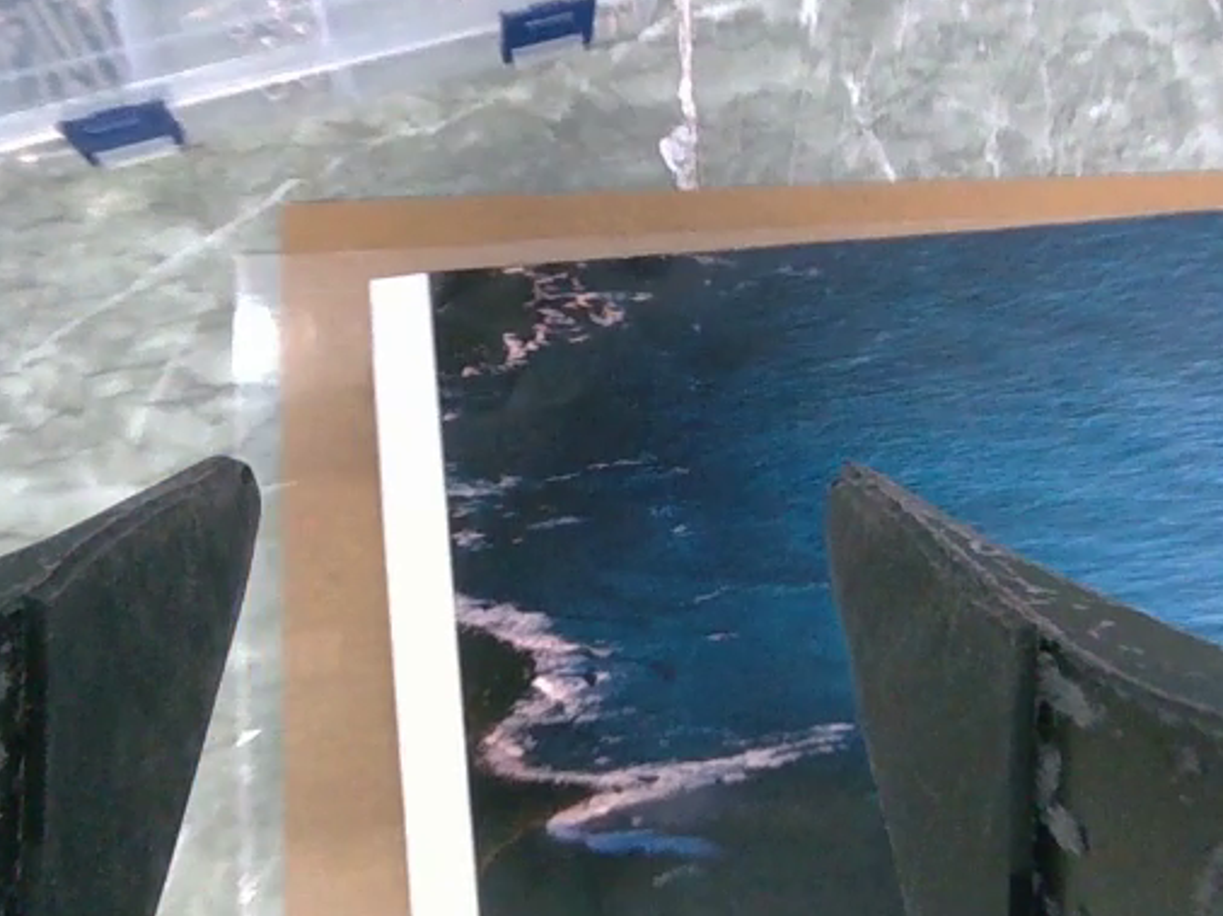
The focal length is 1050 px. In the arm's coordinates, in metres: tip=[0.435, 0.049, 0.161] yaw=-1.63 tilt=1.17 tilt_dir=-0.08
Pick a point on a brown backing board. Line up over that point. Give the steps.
Brown backing board: pixel (356, 242)
Where the gripper would land: (524, 563)
Error right in the picture ≈ -0.051 m
Error up in the picture ≈ 0.090 m
Picture right, in the arm's axes = (cos(yaw), sin(yaw)) = (cos(-1.63), sin(-1.63)) = (-0.059, -0.998)
Picture up, in the arm's axes = (-sin(yaw), cos(yaw)) = (0.998, -0.059)
Move = error right · picture right + error up · picture up = -0.051 · (-0.059, -0.998) + 0.090 · (0.998, -0.059) = (0.093, 0.046) m
Goal = tip + move = (0.435, 0.049) + (0.093, 0.046) = (0.528, 0.095) m
Length of the move = √(0.093² + 0.046²) = 0.104 m
Lined up before moving (within 0.02 m)? 0.104 ≥ 0.02, so no
